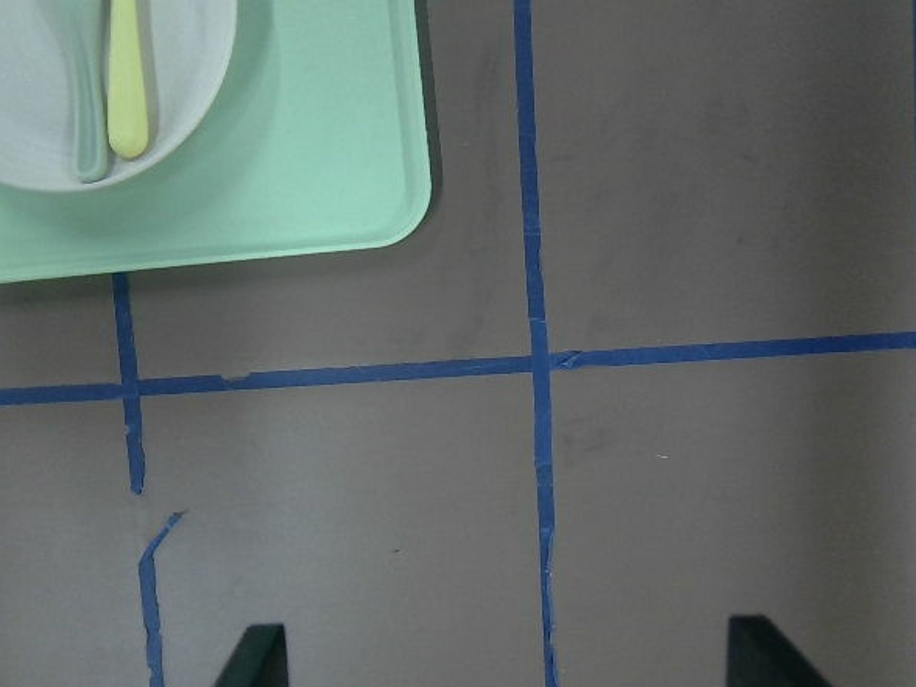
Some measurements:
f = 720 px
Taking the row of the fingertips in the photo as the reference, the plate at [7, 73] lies above it.
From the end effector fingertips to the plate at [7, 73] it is 0.431 meters.
